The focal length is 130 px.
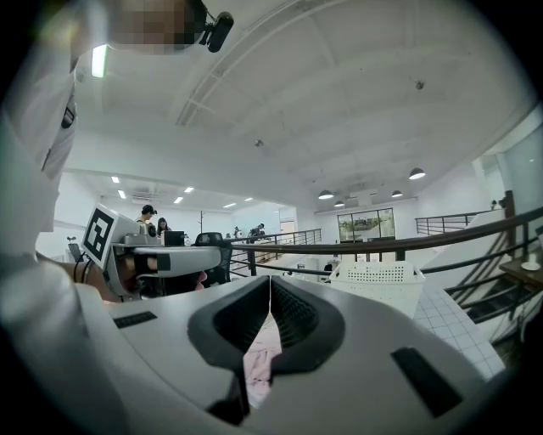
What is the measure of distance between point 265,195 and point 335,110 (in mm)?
3047

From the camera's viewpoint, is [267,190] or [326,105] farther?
[267,190]

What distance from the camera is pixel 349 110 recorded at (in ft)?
7.060

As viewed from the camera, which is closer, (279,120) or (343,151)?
(279,120)

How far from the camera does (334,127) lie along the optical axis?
2.722 meters

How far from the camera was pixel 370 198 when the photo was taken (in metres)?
5.323

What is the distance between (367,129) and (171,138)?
467.1 centimetres

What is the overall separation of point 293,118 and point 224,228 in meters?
5.620

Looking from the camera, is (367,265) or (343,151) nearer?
(367,265)

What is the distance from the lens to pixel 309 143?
11.241 feet

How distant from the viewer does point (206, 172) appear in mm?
2596

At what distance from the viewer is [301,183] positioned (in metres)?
5.863

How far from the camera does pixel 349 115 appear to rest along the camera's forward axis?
2.304 meters

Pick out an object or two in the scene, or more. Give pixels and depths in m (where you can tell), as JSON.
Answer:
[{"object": "pink clothes", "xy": [258, 357]}, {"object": "basket", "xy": [374, 277], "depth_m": 0.495}]

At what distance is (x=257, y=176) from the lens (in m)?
3.800

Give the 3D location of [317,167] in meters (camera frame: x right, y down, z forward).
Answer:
(1.813, -1.847, 4.787)

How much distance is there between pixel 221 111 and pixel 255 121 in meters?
0.804

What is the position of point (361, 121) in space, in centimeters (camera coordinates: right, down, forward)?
(220.7, -231.5, 237.3)
